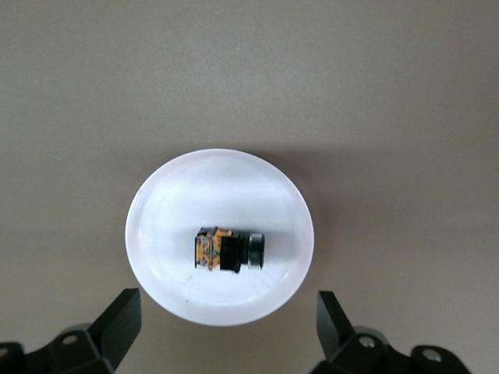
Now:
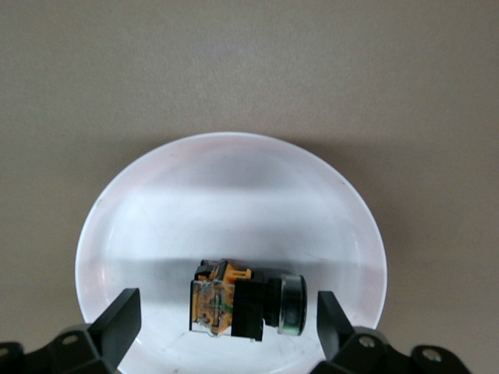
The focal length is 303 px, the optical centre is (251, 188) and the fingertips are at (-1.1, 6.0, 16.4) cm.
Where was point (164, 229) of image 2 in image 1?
[177, 208]
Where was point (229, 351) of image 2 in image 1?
[220, 287]
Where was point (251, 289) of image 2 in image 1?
[231, 242]
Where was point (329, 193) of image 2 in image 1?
[279, 185]
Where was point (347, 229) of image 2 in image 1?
[290, 205]
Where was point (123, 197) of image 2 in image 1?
[152, 189]
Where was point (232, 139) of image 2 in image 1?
[217, 152]
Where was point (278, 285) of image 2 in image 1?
[247, 239]
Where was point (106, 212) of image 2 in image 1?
[141, 199]
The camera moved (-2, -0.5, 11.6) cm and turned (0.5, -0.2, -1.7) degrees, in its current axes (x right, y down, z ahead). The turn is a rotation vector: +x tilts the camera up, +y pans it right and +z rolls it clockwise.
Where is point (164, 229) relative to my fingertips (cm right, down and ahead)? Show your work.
Match in image 1: (177, 208)
Lens distortion: small
With the camera's turn undone = (177, 208) rotated by (-0.5, 0.2, 1.7) degrees = (177, 208)
Shift in y = 208 - 229 = -21 px
Pixels from centre = 208 - 188 = 20 px
Depth = (focal length * move down - pixels from centre * move ahead) / shift = (303 * (-0.5) - 20 * 11.6) / (-21) = (-151.5 - 232) / (-21) = -383.5 / (-21) = 18.3 cm
Right of the camera = (x - centre x) * depth / focal length = (164 - 251) * 18.3 / 303 = -5.3 cm
Down from the camera = (y - centre y) * depth / focal length = (229 - 188) * 18.3 / 303 = 2.5 cm
From the fingertips = (right, down, depth) - fingertips = (-5.3, 2.5, 18.3) - (-1.1, 6.0, 16.4) = (-4.2, -3.5, 1.9) cm
If I closed now, would that point be between the fingertips? no
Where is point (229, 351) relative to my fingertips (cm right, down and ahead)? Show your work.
Match in image 1: (220, 287)
Lens distortion: small
With the camera's turn undone = (220, 287) rotated by (-0.5, 0.2, 1.7) degrees = (218, 289)
Shift in y = 289 - 351 = -62 px
Pixels from centre = 289 - 188 = 101 px
Depth = (focal length * move down - pixels from centre * move ahead) / shift = (303 * (-0.5) - 101 * 11.6) / (-62) = (-151.5 - 1171.6) / (-62) = -1323.1 / (-62) = 21.3 cm
Right of the camera = (x - centre x) * depth / focal length = (229 - 251) * 21.3 / 303 = -1.5 cm
Down from the camera = (y - centre y) * depth / focal length = (351 - 188) * 21.3 / 303 = 11.5 cm
From the fingertips = (right, down, depth) - fingertips = (-1.5, 11.5, 21.3) - (-1.1, 6.0, 16.4) = (-0.4, 5.5, 4.9) cm
If I closed now, would that point be between the fingertips? no
